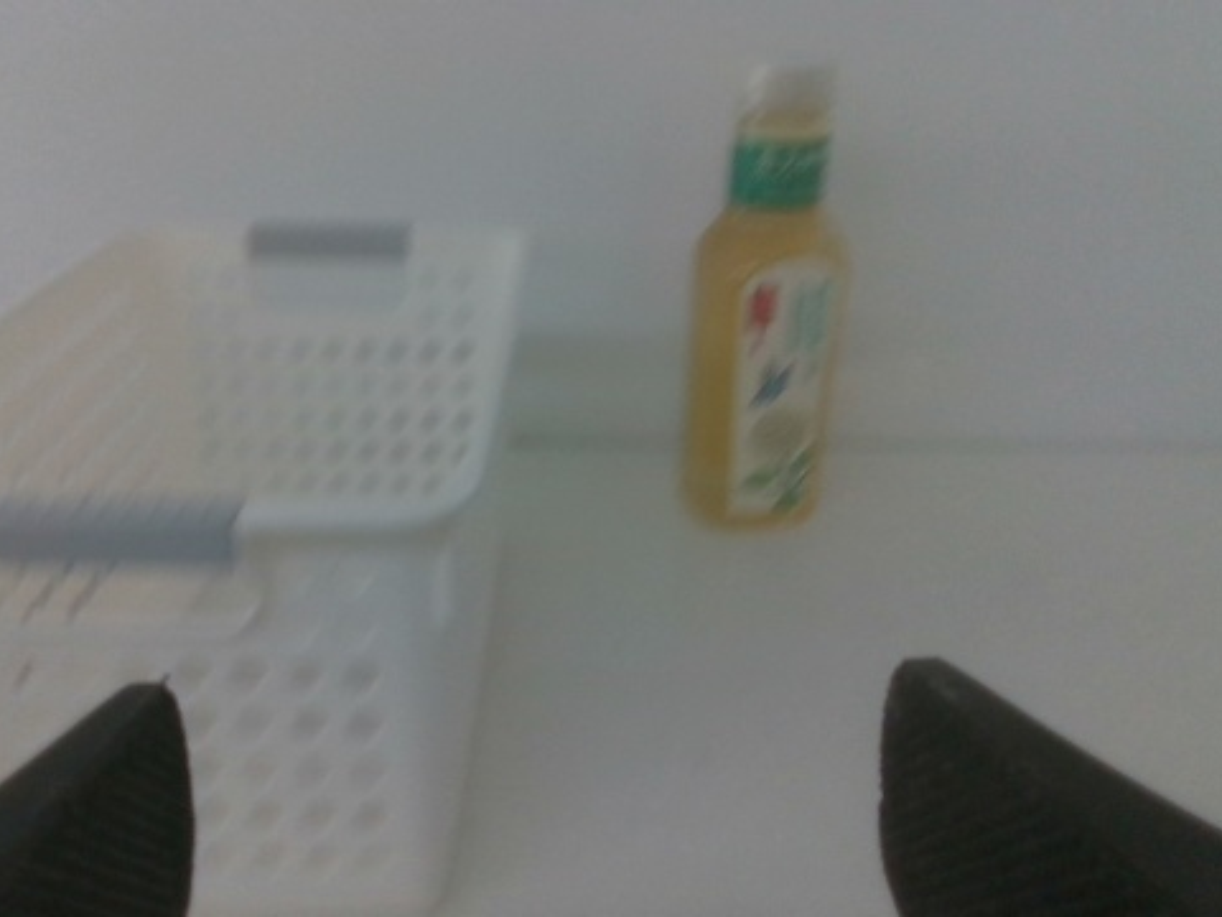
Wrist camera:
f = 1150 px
The real width of the bottle is roughly 6.2 cm.
Measured end to end, the bottle is approximately 20.3 cm.
The z-distance from the camera to the bottle is 47.7 cm.
